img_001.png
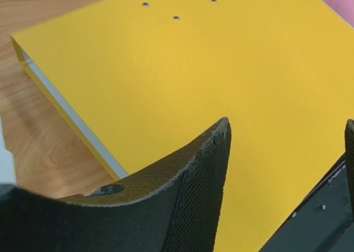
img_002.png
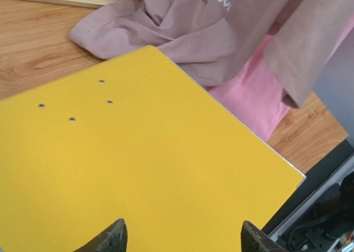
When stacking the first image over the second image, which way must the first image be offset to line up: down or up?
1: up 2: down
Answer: 2: down
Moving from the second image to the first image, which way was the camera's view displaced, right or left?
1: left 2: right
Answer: 1: left
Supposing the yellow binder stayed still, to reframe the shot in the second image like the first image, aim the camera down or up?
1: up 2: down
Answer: 2: down
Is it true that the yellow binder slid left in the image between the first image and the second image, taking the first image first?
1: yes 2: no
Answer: 1: yes
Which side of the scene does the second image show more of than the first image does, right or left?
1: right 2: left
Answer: 1: right
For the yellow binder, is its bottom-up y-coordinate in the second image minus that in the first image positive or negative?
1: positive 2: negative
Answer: 2: negative
